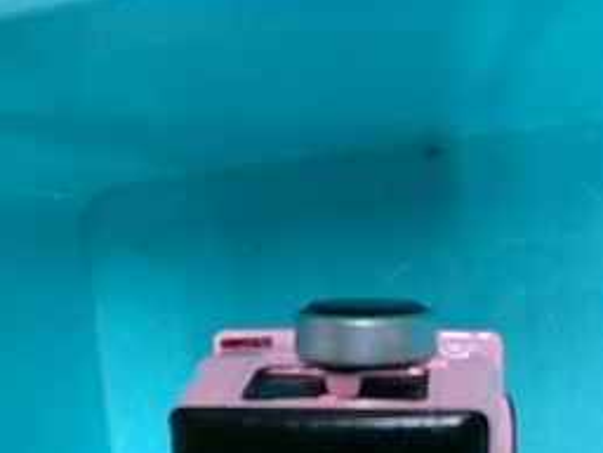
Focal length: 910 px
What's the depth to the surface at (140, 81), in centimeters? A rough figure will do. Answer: 15 centimeters
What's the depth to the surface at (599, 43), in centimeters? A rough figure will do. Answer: 14 centimeters
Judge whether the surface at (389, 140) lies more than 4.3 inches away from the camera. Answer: yes
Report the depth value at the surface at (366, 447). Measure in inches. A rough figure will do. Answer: 5 inches
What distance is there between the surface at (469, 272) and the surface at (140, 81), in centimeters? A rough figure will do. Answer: 8 centimeters
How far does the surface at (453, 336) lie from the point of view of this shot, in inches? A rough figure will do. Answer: 6 inches
